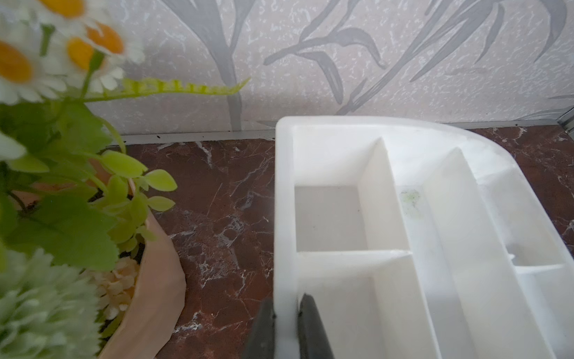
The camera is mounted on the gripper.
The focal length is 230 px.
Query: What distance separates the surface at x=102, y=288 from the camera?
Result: approx. 0.157 metres
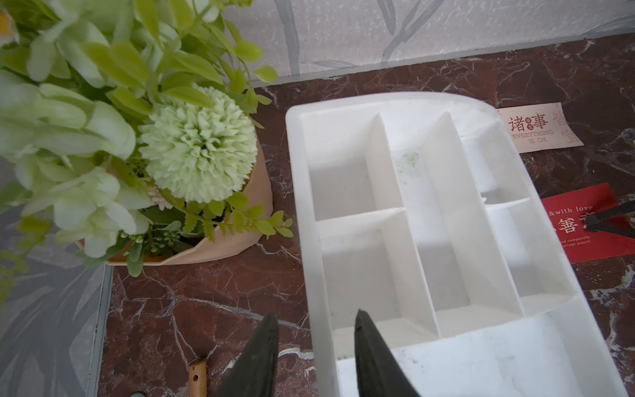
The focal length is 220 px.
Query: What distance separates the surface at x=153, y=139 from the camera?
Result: approx. 0.113 metres
